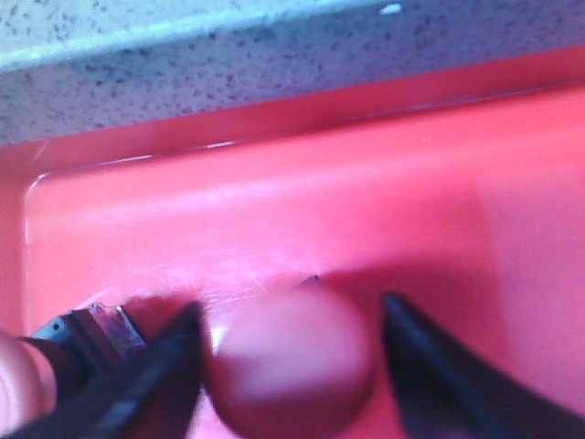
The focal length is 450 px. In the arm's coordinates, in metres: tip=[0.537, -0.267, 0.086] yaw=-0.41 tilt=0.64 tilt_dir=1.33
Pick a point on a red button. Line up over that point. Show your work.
Red button: pixel (291, 359)
Spot straight below the gripper: (298, 331)
Offset right in the image ≈ 0.001 m
Offset up in the image ≈ -0.005 m
Image right, in the arm's axes = (cos(yaw), sin(yaw)) = (cos(-0.41), sin(-0.41)) = (0.917, -0.399)
Image up, in the arm's axes = (-sin(yaw), cos(yaw)) = (0.399, 0.917)
Move = offset right × image right + offset up × image up = 0.001 × (0.917, -0.399) + (-0.005) × (0.399, 0.917) = (-0.001, -0.005) m
New position = tip + move = (0.537, -0.267) + (-0.001, -0.005) = (0.536, -0.272) m
Length of the move = √((-0.001)² + (-0.005)²) = 0.005 m
Already lined up (within 0.02 m)? 0.005 < 0.02, so yes
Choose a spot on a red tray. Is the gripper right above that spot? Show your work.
Red tray: pixel (366, 202)
Spot straight below the gripper: (298, 331)
Offset right in the image ≈ 0.022 m
Offset up in the image ≈ 0.048 m
Image right, in the arm's axes = (cos(yaw), sin(yaw)) = (cos(-0.41), sin(-0.41)) = (0.917, -0.399)
Image up, in the arm's axes = (-sin(yaw), cos(yaw)) = (0.399, 0.917)
Move = offset right × image right + offset up × image up = 0.022 × (0.917, -0.399) + 0.048 × (0.399, 0.917) = (0.039, 0.035) m
New position = tip + move = (0.537, -0.267) + (0.039, 0.035) = (0.576, -0.232) m
Length of the move = √(0.039² + 0.035²) = 0.052 m
Lined up (within 0.02 m)? 0.052 ≥ 0.02, so no
